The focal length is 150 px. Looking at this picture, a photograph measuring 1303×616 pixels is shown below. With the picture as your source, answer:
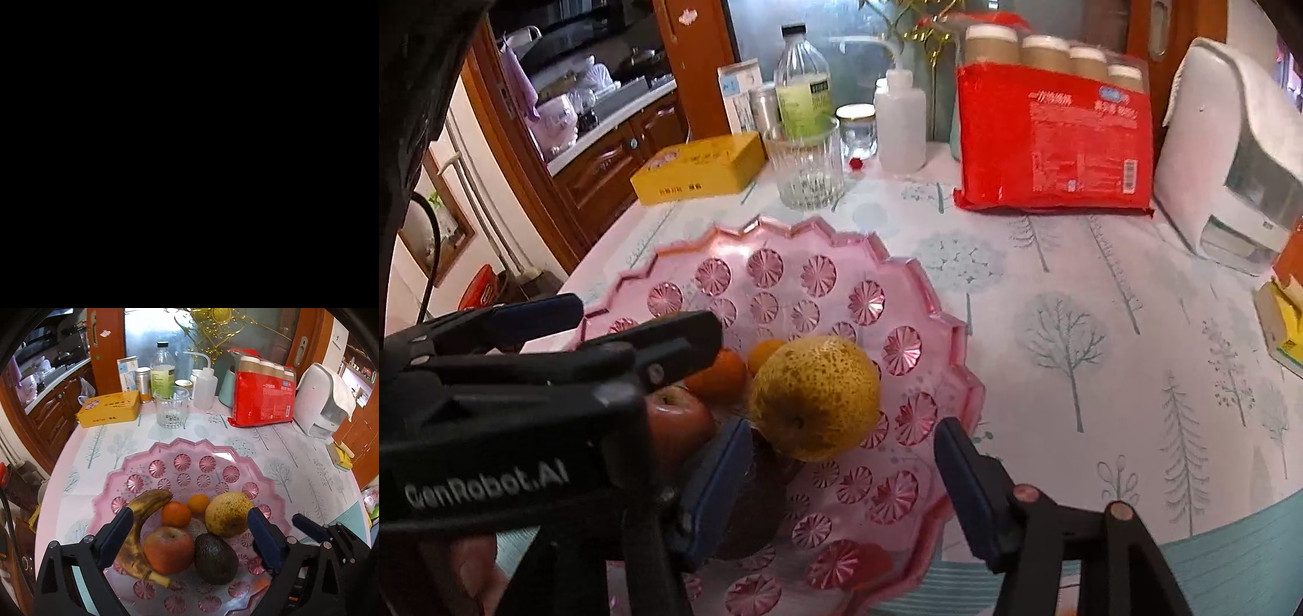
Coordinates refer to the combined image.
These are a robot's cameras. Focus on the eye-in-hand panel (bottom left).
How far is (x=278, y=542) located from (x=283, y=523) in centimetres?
14.1

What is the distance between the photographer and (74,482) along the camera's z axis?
0.246 meters

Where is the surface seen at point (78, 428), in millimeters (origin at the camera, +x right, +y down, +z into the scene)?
(-340, -125, 344)

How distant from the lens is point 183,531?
181mm

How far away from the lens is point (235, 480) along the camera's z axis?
239 mm

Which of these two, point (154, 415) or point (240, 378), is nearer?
point (240, 378)

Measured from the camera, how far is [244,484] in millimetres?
232

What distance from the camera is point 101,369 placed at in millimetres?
363

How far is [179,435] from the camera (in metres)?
0.346

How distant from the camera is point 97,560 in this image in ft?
0.180

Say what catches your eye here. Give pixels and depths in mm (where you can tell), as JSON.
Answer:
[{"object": "smaller orange", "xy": [198, 503], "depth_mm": 218}, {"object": "white appliance", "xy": [319, 400]}, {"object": "speckled yellow pear", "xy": [227, 514], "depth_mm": 175}, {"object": "pink scalloped fruit bowl", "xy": [213, 447], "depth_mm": 242}, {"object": "red apple", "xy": [169, 551], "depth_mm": 148}, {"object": "clear bottle", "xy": [163, 372]}]

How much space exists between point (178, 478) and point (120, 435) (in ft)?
0.656

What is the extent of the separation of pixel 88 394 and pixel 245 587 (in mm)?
1826

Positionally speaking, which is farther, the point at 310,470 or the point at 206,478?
the point at 310,470

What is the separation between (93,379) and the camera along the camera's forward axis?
1.245m

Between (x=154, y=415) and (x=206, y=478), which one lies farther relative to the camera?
(x=154, y=415)

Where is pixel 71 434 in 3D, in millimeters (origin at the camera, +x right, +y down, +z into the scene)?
(-1141, -340, 1054)

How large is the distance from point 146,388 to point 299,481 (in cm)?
51.3
